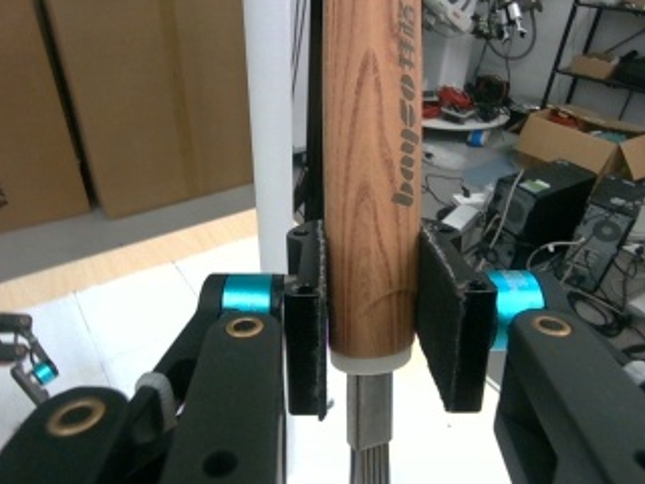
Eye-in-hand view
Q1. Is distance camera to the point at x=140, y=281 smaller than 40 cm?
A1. Nope

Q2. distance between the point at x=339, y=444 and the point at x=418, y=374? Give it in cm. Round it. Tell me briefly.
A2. Around 13 cm, point to point.

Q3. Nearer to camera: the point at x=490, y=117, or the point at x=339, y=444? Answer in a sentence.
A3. The point at x=339, y=444 is closer.

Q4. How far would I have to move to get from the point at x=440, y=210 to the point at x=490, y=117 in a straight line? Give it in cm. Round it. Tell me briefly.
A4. Roughly 124 cm.

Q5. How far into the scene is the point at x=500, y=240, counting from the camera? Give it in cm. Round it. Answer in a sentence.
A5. The point at x=500, y=240 sits about 166 cm away.

